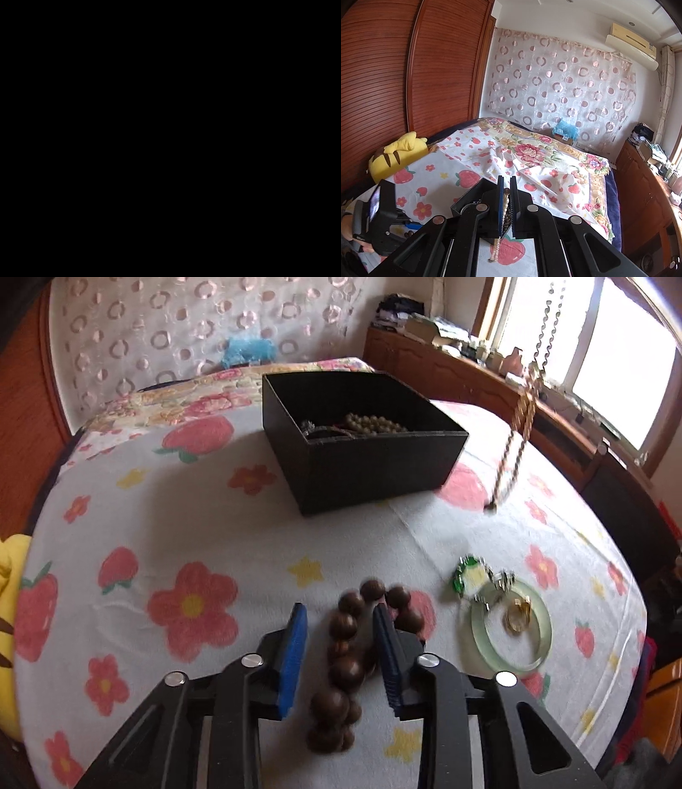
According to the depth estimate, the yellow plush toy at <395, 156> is 512 millimeters from the camera.
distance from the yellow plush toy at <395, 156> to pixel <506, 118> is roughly 1940 millimeters
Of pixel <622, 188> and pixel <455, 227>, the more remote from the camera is pixel <622, 188>.
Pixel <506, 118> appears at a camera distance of 2340 millimeters.
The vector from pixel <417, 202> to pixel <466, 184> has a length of 161 millimeters.
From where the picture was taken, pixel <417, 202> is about 282 millimeters away.
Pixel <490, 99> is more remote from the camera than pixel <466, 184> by 1942 millimeters.
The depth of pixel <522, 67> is 1931 millimeters.
